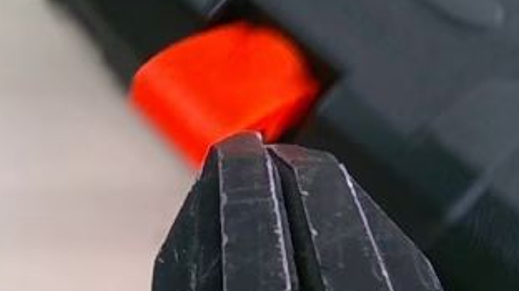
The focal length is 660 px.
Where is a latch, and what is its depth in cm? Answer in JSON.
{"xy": [223, 85], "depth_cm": 15.2}
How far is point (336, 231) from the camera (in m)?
0.072
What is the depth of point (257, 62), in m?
0.159
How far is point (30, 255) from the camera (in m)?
0.164
